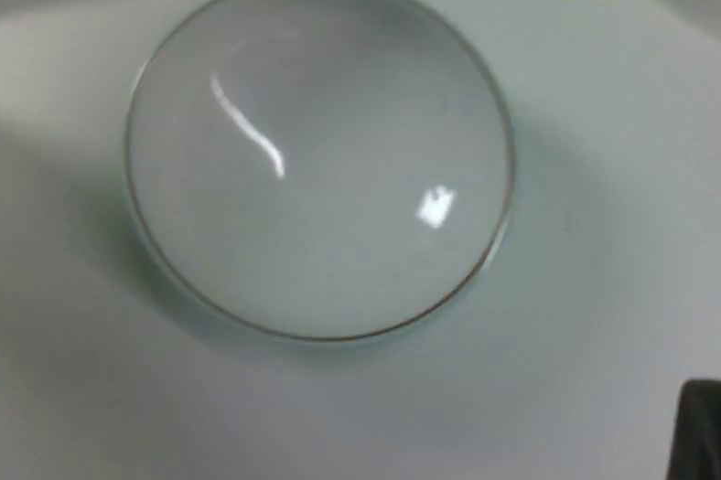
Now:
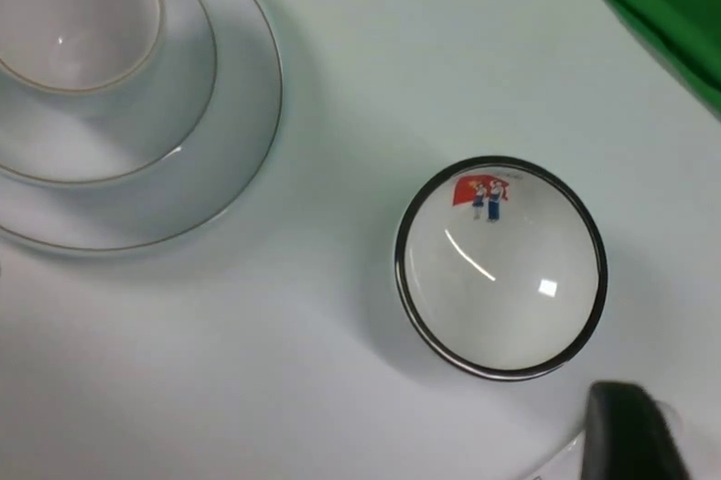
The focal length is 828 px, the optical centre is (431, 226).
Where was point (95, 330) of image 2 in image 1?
out of view
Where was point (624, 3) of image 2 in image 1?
out of view
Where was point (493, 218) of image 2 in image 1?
out of view
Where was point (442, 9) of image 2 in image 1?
out of view
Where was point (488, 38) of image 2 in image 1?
out of view
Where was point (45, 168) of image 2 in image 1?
out of view
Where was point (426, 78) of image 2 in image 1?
out of view
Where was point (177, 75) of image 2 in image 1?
out of view
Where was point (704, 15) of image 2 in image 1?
out of view
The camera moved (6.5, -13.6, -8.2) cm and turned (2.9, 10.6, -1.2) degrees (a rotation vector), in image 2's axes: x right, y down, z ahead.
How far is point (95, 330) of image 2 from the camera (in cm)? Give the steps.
In image 1: out of view, so can't triangulate
Depth ≈ 40.2 cm
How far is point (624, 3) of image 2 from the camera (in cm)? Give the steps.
In image 1: out of view, so can't triangulate
Depth ≈ 52.4 cm
